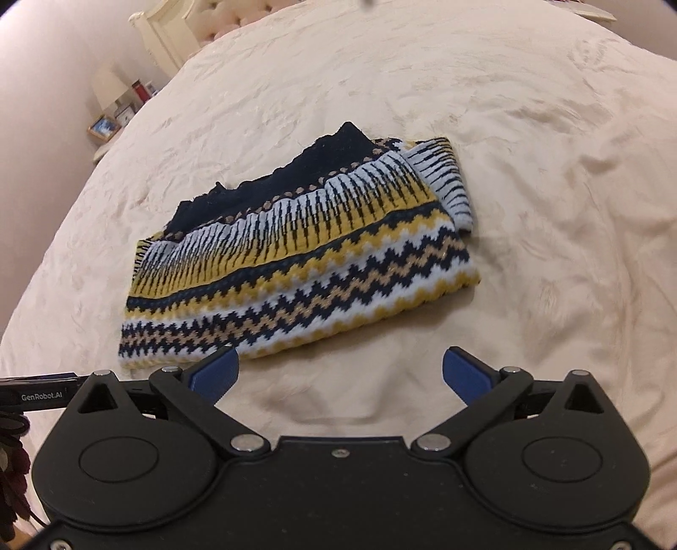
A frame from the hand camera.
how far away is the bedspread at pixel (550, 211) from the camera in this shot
Approx. 10 inches.
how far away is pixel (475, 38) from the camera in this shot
Approx. 20 inches.
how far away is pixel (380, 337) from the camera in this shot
Approx. 10 inches.
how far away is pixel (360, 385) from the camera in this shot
Approx. 9 inches.
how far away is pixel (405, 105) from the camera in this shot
Approx. 17 inches.
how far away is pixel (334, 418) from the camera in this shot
Approx. 9 inches.
